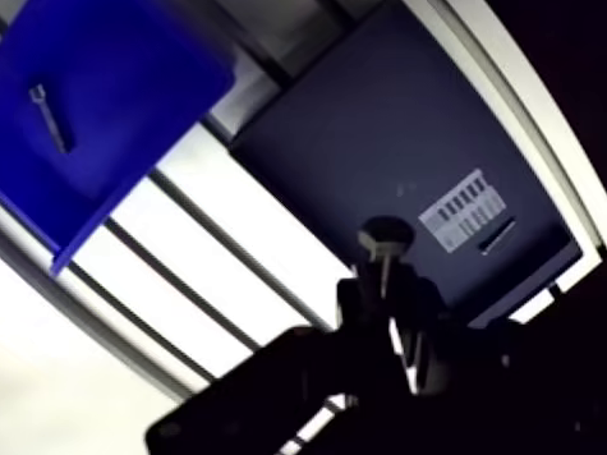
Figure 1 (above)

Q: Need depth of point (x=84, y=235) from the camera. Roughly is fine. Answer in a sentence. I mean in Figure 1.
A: The estimated depth of point (x=84, y=235) from the camera is 0.24 m.
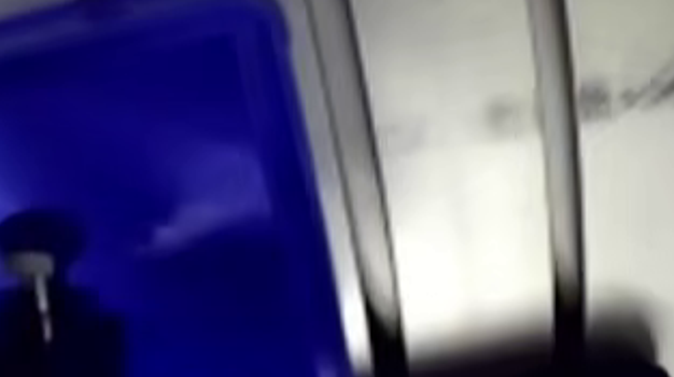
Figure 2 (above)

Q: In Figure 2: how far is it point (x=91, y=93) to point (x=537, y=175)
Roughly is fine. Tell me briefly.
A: The distance from point (x=91, y=93) to point (x=537, y=175) is 0.11 m.
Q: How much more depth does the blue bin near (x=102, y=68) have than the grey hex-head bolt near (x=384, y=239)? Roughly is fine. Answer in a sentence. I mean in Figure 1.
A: The depth gap between the grey hex-head bolt near (x=384, y=239) and the farther blue bin near (x=102, y=68) is 0.11 m.
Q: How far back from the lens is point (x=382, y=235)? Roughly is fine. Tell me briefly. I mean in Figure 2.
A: Looking through the camera, point (x=382, y=235) is about 0.21 m away.
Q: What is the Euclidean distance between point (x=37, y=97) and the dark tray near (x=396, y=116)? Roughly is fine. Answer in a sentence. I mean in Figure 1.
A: The 3D distance between point (x=37, y=97) and the dark tray near (x=396, y=116) comes to 0.22 m.
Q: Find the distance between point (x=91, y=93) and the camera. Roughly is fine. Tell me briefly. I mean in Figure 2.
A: Measured from the camera, point (x=91, y=93) is 0.18 m away.
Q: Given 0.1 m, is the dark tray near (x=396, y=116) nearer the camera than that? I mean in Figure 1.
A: no
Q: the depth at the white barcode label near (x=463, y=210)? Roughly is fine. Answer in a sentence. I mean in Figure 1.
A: Along the camera's viewing axis, the white barcode label near (x=463, y=210) is 0.31 m out.
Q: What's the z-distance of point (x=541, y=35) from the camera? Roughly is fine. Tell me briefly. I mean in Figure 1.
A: The distance between the lens and point (x=541, y=35) is 1.12 m.
